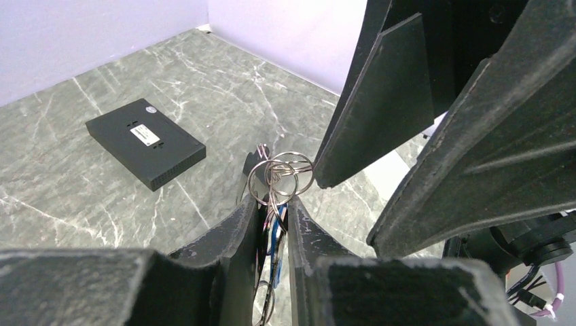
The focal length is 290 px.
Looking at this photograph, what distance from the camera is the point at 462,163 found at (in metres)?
0.076

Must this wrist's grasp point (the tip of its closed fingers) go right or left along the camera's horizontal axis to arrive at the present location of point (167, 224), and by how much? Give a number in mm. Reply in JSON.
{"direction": "left", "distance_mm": 153}

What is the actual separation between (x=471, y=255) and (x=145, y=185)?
0.481 metres

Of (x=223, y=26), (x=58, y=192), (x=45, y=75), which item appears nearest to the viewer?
(x=58, y=192)

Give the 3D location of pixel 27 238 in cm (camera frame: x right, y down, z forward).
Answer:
(-30.8, 8.8, 34.4)

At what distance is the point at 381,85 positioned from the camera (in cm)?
11.5

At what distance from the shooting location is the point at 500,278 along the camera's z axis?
40.6 cm

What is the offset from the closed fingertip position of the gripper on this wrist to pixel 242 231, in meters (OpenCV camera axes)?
(-0.008, 0.004, -0.056)

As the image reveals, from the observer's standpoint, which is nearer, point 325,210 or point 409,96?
point 409,96

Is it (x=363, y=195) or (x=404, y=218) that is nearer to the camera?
(x=404, y=218)

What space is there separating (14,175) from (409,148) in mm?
645

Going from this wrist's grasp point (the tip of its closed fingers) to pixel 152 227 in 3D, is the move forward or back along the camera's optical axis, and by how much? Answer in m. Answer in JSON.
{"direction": "forward", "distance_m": 0.231}

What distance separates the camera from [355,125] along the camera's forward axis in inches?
4.71

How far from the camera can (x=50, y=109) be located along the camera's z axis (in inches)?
18.98

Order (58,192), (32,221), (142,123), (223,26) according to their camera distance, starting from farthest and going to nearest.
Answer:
1. (223,26)
2. (142,123)
3. (58,192)
4. (32,221)

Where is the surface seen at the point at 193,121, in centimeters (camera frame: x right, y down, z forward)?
(-16.8, -7.7, 52.3)

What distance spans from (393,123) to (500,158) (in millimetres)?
51

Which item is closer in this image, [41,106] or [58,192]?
[58,192]

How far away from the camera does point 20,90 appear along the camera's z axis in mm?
486

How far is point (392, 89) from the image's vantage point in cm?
11.8

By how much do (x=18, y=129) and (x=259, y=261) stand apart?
1.721ft

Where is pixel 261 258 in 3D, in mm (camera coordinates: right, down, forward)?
(-11, 39, 121)

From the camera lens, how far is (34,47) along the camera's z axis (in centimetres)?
47.4

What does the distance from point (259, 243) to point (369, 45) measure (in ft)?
0.293

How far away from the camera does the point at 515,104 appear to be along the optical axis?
0.220ft

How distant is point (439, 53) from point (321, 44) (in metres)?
0.594

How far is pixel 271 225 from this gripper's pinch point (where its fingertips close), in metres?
0.022
